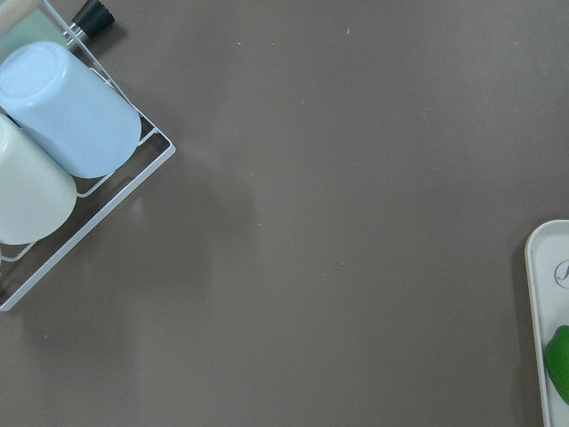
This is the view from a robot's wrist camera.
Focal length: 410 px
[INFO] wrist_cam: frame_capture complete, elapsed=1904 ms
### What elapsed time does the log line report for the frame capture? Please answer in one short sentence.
The reported elapsed time is 1904 ms.

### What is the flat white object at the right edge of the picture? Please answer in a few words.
A white tray

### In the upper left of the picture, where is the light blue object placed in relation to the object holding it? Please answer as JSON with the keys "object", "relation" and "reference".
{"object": "light blue cup", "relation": "in", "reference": "white wire rack"}

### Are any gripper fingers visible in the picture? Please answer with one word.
No

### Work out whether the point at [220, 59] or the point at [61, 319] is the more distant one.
The point at [220, 59]

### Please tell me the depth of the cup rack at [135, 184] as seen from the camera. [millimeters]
~413 mm

